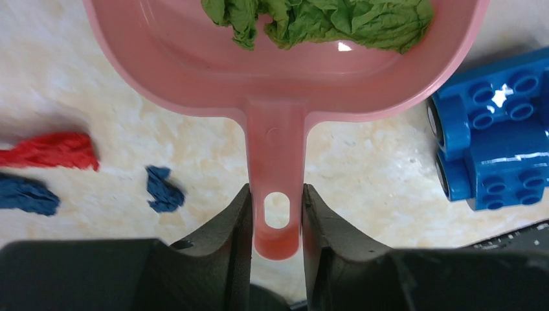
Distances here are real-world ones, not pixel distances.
Please compute the straight-line distance between the spot at (68, 153) and the spot at (44, 129). Roughly is fine.
Answer: 34 mm
Guess how far the spot at (89, 122) is from the lens. Roughly is fine.
Answer: 203 mm
Guess how far the spot at (254, 162) is from the lens. Roughly is fine.
Answer: 124 mm
Along the viewing direction, how far away is the spot at (419, 130)? Roughly is fine.
Answer: 176 mm
Please report the distance between the lens and the spot at (352, 98). Roughly is fine.
Answer: 118 mm
Could you estimate how far the spot at (310, 69) is from the camera? Roughly is fine.
Answer: 133 mm
